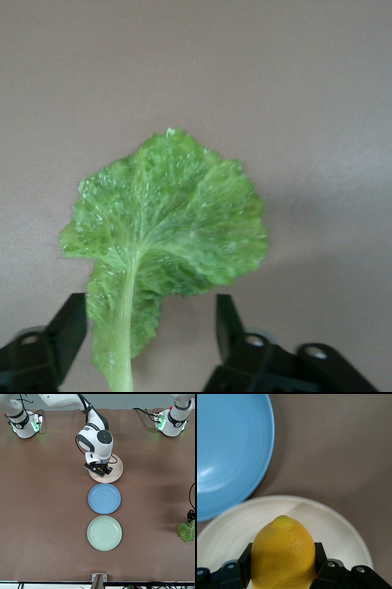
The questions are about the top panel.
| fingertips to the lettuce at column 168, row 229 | 58 mm |
